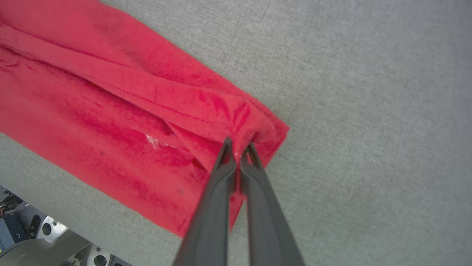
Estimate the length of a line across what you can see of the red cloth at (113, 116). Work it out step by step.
Physical size ≈ 14.1 cm
Opposite edges: (77, 176), (162, 37)
Size in pixels = √((162 - 77)² + (176 - 37)²) = 163 px
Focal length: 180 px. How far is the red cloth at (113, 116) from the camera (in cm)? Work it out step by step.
Depth = focal length × physical size / size in pixels = 180 × 14.1 / 163 = 15.6 cm
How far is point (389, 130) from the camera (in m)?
0.143
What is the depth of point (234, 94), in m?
0.142
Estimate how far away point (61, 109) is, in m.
0.148
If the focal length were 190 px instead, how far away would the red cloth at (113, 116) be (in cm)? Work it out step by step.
Depth = focal length × physical size / size in pixels = 190 × 14.1 / 163 = 16.4 cm
